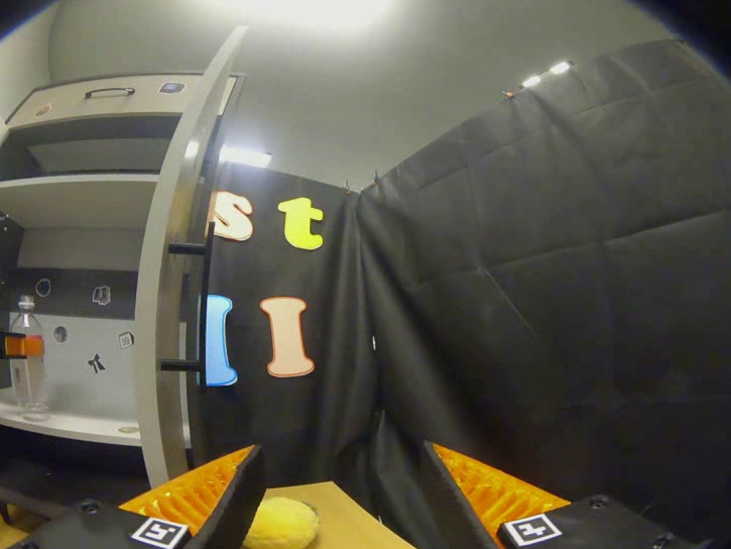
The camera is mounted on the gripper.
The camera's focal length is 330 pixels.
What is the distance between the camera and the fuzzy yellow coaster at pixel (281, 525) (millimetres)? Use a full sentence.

The camera is separated from the fuzzy yellow coaster at pixel (281, 525) by 435 millimetres.

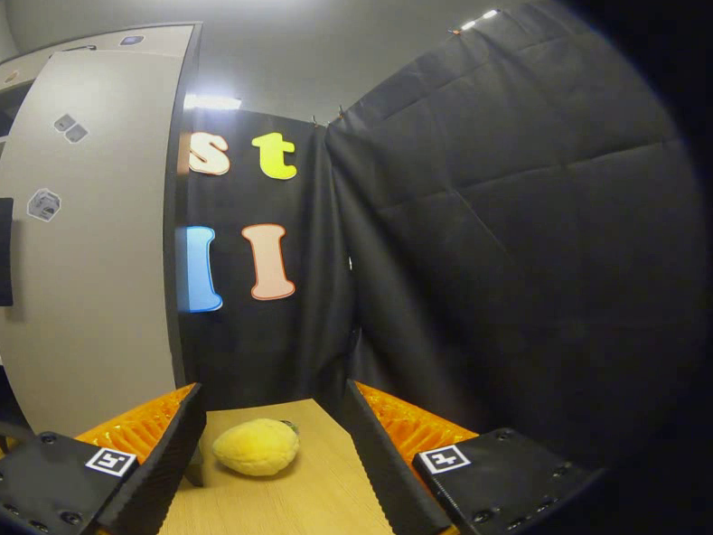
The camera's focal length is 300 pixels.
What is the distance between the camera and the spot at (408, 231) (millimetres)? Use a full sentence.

The camera is separated from the spot at (408, 231) by 931 millimetres.

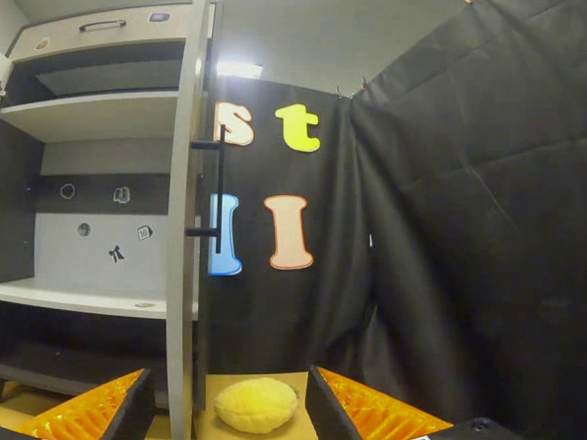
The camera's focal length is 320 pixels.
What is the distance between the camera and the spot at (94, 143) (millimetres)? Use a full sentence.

The camera is separated from the spot at (94, 143) by 730 millimetres.

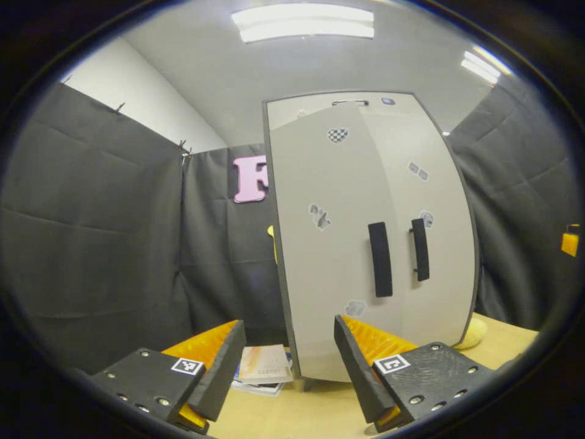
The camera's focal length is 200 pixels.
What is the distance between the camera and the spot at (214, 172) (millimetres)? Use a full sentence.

The camera is separated from the spot at (214, 172) by 921 millimetres.

